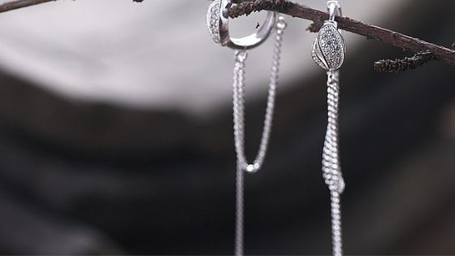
**I need the actual distance from the twig at [404, 62] to the silver metal loop at [223, 20], not the on-screen one.**
Approx. 0.04 m

**camera to the rhinestone-encrusted pendant at [328, 47] distance pls**
Approx. 0.14 m

**Tell me the distance between the camera and the twig at [404, 62].**
Approx. 0.13 m

**i need the depth for the silver metal loop at [223, 20]**
Approx. 0.15 m

